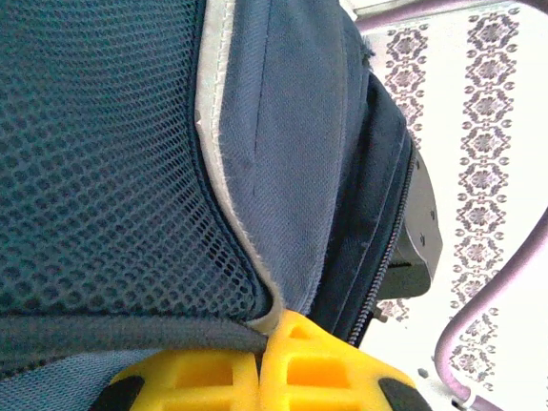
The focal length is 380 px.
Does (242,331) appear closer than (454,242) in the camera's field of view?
Yes

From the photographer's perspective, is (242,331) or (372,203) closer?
(242,331)

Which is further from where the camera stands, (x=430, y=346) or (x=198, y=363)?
(x=430, y=346)

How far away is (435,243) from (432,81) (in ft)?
1.841

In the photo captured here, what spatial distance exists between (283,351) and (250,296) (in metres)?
0.012

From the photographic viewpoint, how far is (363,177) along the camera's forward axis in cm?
15.4

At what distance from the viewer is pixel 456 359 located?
0.626 m

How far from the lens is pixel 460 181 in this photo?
2.076 ft

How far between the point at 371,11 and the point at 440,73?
172 mm

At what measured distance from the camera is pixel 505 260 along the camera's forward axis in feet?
1.960

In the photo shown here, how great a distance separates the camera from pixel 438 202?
0.649 metres

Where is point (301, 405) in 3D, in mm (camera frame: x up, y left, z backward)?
(-32, -4, -59)

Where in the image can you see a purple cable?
[498,282]

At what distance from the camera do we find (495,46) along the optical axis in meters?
0.614

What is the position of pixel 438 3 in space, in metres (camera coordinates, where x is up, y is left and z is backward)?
(0.342, -0.279, -0.636)

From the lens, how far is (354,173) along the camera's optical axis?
0.514 ft

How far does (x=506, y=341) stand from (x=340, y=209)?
1.929 feet

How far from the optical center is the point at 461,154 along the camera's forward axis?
63.4 centimetres
